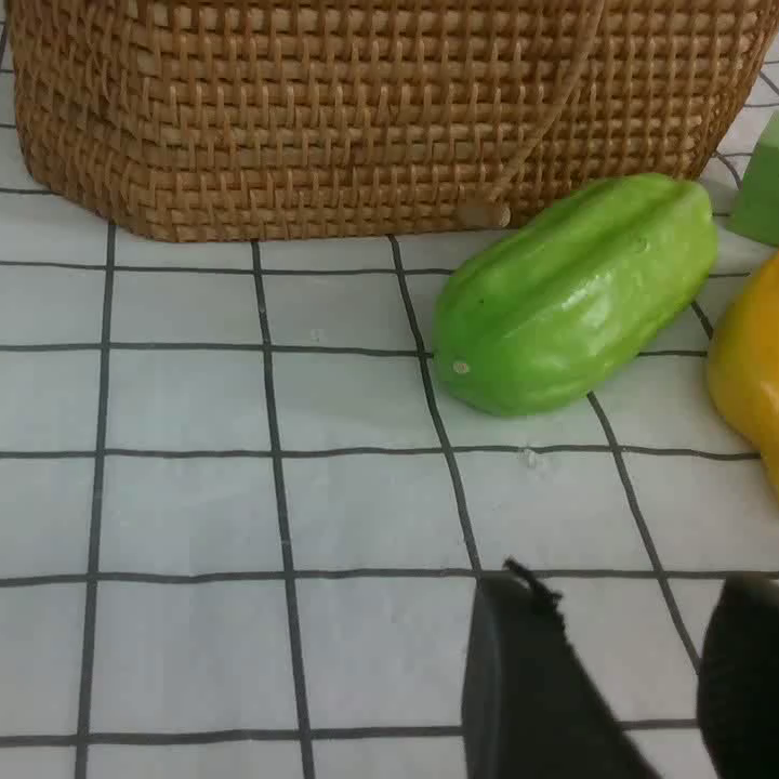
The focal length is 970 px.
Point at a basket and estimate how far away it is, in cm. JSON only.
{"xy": [238, 120], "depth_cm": 29.8}
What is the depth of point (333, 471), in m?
0.26
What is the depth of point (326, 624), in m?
0.23
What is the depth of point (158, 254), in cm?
32.3
